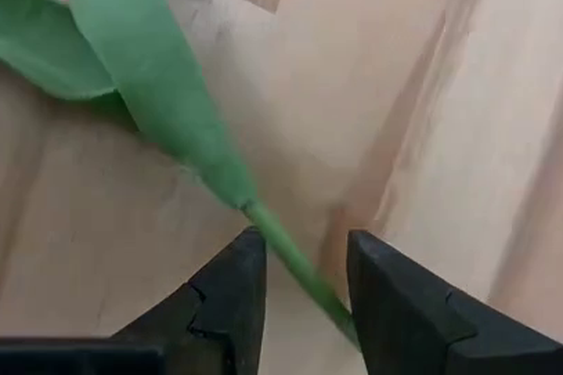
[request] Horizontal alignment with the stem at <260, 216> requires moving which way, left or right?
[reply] Left.
